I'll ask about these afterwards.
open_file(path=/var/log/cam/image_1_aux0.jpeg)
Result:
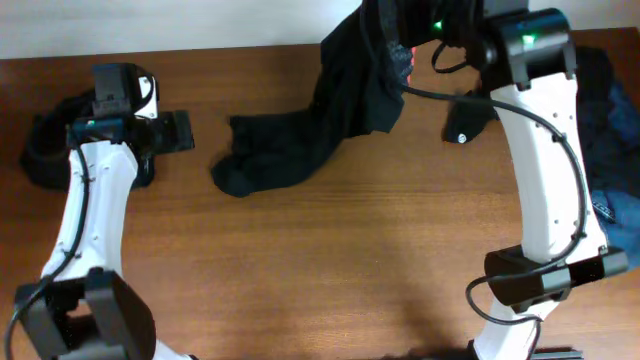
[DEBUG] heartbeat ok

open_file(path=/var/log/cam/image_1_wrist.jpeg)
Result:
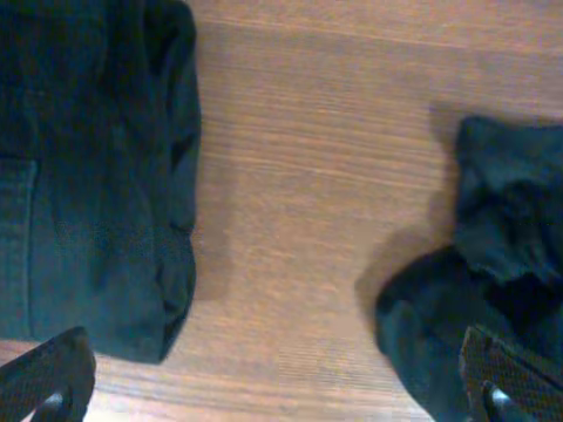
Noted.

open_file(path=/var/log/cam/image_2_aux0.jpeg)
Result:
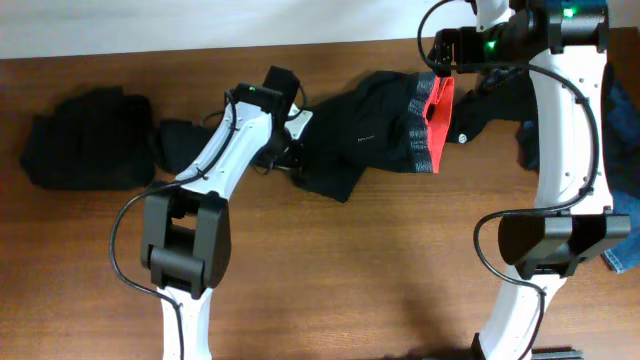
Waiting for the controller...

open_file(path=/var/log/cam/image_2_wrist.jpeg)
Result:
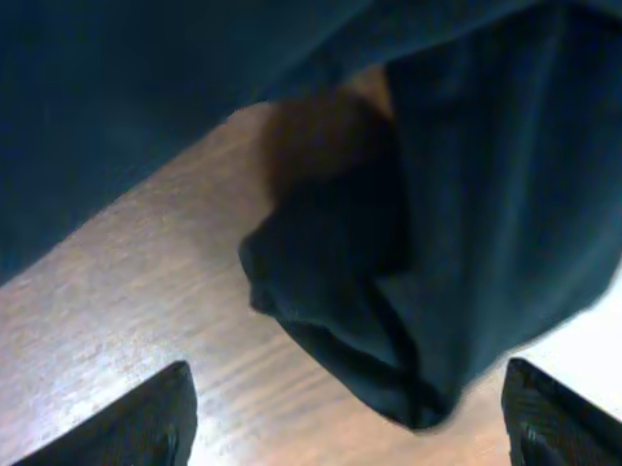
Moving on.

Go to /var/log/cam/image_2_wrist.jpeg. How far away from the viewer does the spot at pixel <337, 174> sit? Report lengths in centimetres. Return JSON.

{"estimate_cm": 13.4}

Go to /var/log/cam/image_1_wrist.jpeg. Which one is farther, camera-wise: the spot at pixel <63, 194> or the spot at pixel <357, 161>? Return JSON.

{"estimate": "spot at pixel <357, 161>"}

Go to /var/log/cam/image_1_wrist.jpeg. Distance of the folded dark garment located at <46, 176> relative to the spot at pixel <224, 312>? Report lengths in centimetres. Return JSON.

{"estimate_cm": 13.7}

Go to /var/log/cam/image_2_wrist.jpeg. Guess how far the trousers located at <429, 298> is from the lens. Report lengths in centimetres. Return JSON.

{"estimate_cm": 10.6}

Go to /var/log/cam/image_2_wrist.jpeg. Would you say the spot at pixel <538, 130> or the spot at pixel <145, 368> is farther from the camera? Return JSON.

{"estimate": "spot at pixel <145, 368>"}

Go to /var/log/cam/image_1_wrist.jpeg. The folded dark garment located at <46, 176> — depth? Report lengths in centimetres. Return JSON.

{"estimate_cm": 17.9}

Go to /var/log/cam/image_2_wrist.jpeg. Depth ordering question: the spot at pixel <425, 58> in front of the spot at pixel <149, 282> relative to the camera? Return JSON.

{"estimate": true}

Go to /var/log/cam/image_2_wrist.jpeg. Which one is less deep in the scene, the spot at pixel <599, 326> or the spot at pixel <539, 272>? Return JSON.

{"estimate": "spot at pixel <539, 272>"}

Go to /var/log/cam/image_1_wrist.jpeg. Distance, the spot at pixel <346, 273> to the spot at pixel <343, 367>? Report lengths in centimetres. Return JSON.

{"estimate_cm": 6.2}

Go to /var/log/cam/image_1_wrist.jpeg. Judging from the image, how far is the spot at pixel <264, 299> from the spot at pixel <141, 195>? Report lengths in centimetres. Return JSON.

{"estimate_cm": 10.6}

